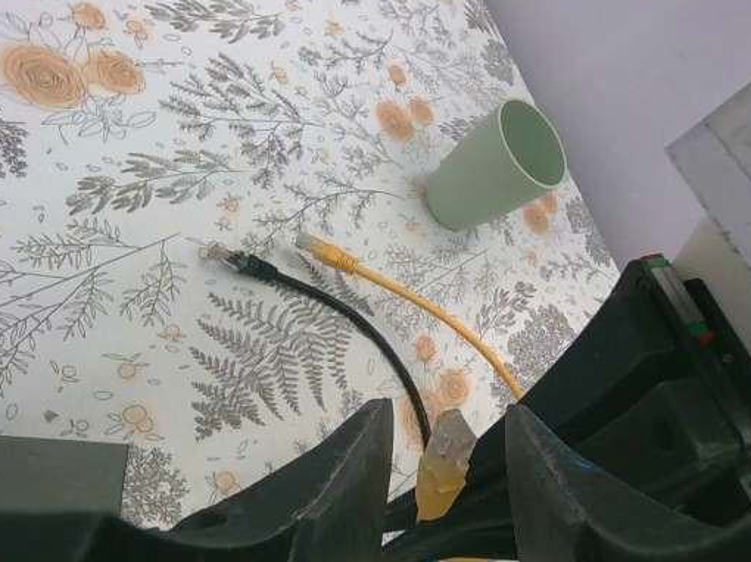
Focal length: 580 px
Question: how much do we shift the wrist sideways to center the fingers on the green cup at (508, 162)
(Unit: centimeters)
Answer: Around 4.1 centimeters to the right.

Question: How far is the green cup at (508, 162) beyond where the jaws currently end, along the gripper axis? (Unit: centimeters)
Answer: That'd be 29.2 centimeters.

